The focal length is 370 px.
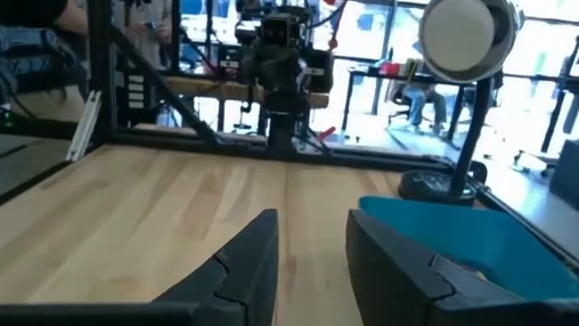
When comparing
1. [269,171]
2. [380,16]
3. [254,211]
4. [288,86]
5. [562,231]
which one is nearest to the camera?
[254,211]

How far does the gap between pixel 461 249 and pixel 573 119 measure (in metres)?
4.004

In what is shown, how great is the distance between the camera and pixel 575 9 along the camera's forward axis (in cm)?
407.0

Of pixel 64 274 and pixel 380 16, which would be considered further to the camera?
pixel 380 16

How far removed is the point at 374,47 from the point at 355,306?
443.1 cm

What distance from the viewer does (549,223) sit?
2.705 meters

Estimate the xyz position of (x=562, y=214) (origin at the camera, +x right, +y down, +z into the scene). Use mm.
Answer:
(2127, 404, 2898)

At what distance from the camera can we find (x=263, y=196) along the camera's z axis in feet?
1.945

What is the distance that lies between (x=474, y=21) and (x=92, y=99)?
660 mm

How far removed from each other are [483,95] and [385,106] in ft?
12.583

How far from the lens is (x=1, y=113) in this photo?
0.753 metres

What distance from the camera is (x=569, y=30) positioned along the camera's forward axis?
13.345 feet

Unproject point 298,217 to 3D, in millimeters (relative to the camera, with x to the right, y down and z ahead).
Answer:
(12, 78, 539)

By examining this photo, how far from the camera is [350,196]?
63.0 centimetres

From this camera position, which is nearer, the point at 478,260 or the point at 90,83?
the point at 478,260

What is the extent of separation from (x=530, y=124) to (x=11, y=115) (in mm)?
4436

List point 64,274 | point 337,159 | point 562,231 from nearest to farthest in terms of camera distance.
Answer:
point 64,274
point 337,159
point 562,231

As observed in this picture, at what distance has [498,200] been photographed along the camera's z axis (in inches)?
25.38

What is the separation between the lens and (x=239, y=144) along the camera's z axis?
2.549 feet

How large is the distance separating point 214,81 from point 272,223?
179.8cm

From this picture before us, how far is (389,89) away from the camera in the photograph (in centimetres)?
418.8

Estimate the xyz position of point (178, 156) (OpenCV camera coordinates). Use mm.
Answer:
(-219, -12, 729)

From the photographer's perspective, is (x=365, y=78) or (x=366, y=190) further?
(x=365, y=78)
